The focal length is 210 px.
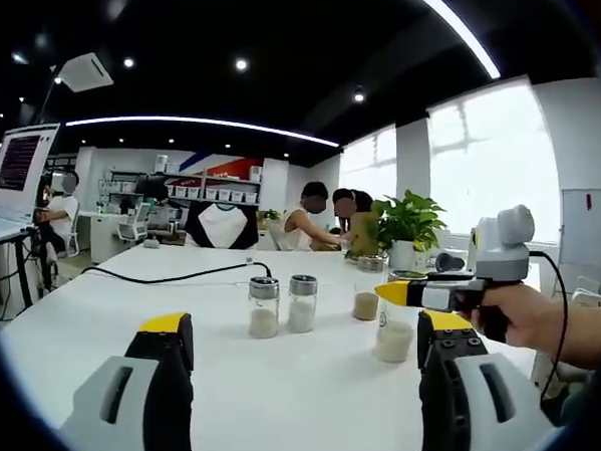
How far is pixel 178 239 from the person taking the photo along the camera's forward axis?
3435mm

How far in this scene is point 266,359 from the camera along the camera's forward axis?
0.753 feet

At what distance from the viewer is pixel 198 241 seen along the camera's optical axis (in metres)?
1.14

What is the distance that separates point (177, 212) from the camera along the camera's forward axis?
13.502ft

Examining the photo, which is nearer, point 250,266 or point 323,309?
point 323,309

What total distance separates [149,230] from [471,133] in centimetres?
508.0

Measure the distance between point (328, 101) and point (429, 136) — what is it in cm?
158.6

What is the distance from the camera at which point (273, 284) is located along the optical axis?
0.957ft

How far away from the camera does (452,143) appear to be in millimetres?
1954

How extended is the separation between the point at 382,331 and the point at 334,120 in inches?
147.33

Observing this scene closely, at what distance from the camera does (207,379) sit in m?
0.17

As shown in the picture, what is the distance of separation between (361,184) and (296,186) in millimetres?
2142

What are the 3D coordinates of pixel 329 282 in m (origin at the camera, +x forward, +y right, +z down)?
(0.621, 0.088, 0.174)

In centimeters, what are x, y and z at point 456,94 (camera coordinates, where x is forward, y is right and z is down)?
(168.7, 190.7, -161.1)

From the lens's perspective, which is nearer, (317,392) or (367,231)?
(317,392)

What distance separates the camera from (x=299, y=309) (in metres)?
0.31

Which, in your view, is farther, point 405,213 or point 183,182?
point 183,182
